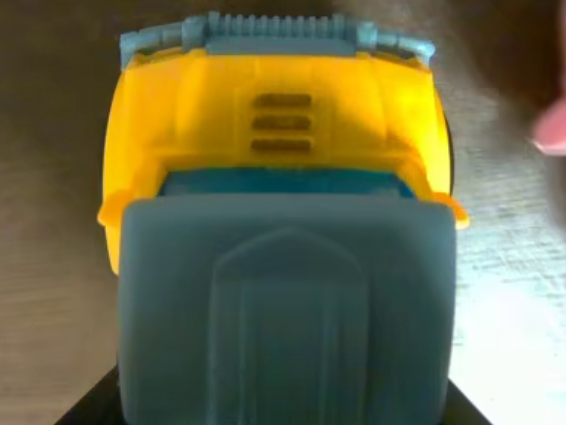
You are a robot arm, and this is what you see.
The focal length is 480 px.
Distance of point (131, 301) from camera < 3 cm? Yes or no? No
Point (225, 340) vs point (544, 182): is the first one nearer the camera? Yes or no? Yes
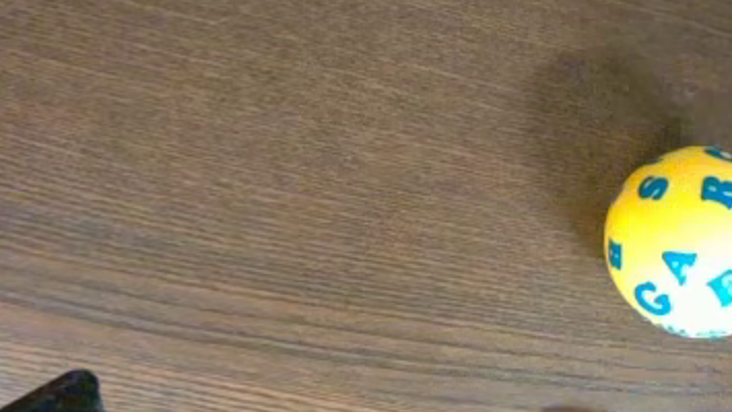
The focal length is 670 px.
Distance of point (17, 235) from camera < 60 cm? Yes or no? Yes
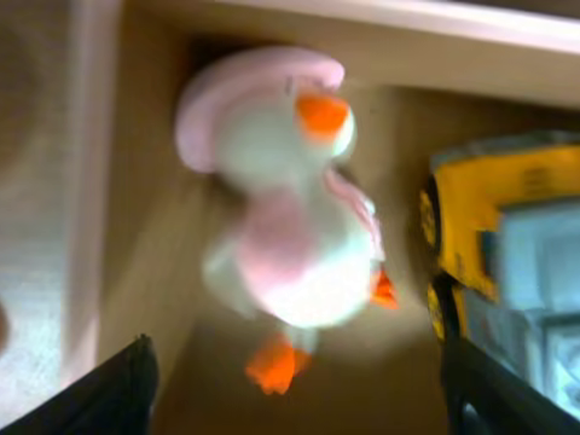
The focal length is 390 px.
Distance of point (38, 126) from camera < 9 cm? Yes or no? No
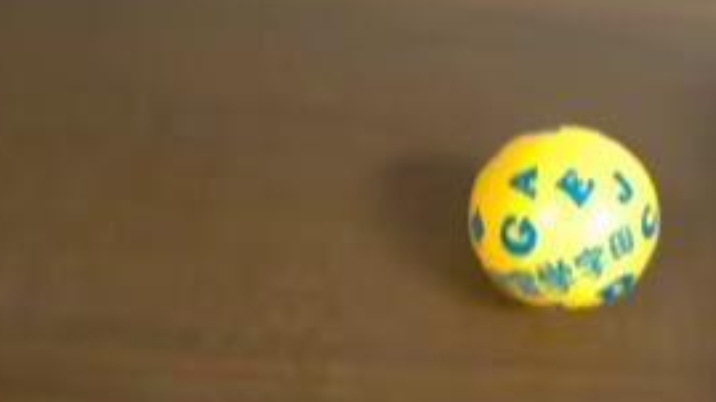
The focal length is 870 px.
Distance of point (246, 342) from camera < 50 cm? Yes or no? Yes
